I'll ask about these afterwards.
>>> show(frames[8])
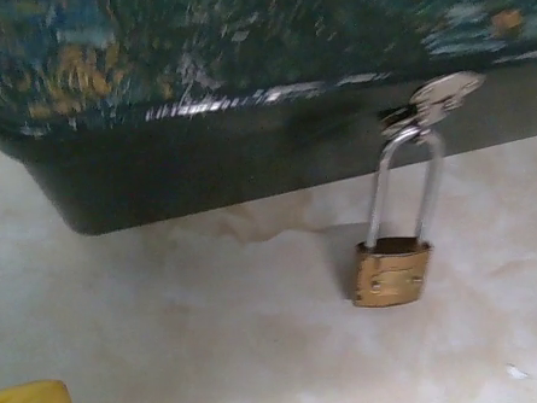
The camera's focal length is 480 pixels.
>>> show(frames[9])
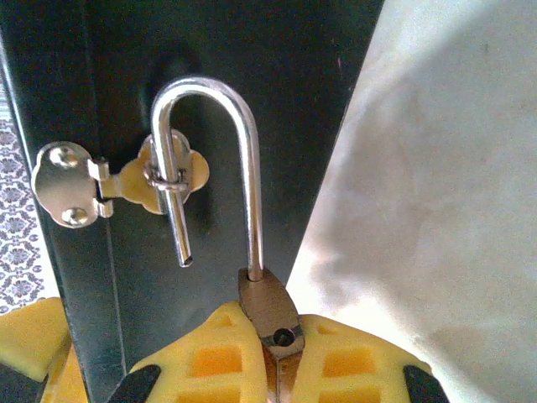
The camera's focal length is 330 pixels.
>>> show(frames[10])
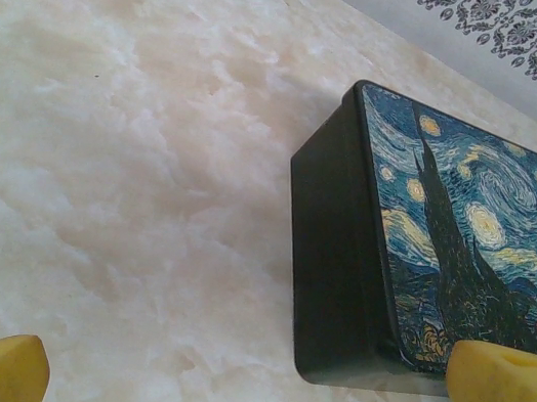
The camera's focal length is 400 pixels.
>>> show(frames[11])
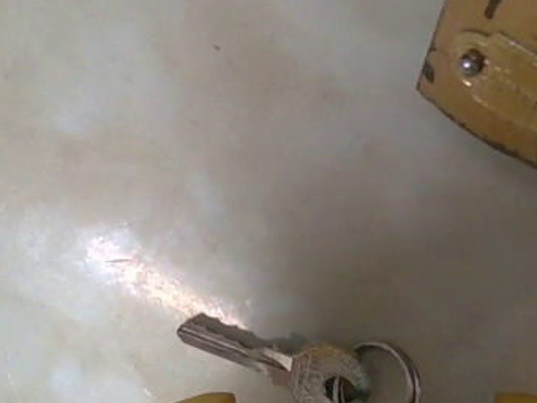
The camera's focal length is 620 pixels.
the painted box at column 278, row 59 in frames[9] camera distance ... 8 cm
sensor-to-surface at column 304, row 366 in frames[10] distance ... 24 cm
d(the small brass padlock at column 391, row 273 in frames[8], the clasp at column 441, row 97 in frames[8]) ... 7 cm
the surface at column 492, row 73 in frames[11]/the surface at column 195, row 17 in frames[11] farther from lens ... the surface at column 195, row 17 in frames[11]
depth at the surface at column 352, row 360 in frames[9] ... 7 cm
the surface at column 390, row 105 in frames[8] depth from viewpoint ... 14 cm
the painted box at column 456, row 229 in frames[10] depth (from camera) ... 24 cm
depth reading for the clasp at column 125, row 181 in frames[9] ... 8 cm
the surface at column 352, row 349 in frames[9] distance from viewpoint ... 7 cm
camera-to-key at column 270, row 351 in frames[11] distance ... 11 cm
